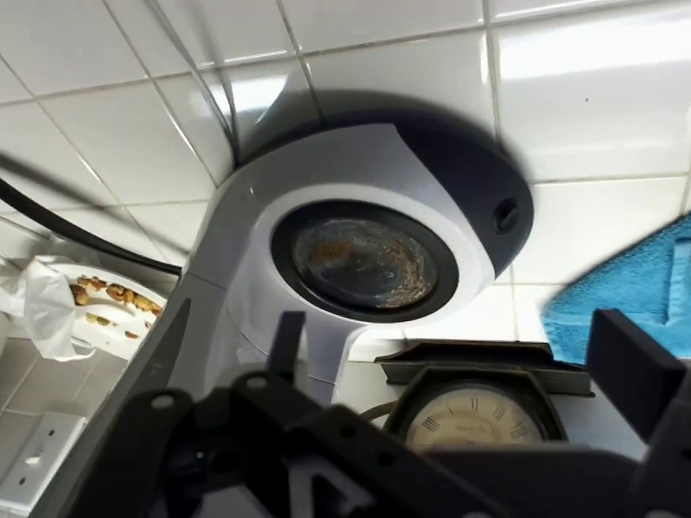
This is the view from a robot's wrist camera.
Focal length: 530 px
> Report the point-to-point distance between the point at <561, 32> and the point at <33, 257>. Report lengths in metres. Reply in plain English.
Just about 0.580 m.
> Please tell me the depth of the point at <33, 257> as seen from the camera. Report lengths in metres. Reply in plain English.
0.601 m.
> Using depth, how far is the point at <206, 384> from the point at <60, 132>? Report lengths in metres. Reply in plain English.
Just about 0.267 m.
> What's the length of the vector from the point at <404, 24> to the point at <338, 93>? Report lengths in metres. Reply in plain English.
Looks like 0.064 m.
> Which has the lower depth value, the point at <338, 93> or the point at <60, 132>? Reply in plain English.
That's the point at <338, 93>.
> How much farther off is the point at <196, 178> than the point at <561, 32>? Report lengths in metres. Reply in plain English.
Roughly 0.163 m.
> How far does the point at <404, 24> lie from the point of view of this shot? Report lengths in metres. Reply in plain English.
Around 0.292 m.
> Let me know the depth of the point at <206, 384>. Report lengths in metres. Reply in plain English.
I'd estimate 0.302 m.
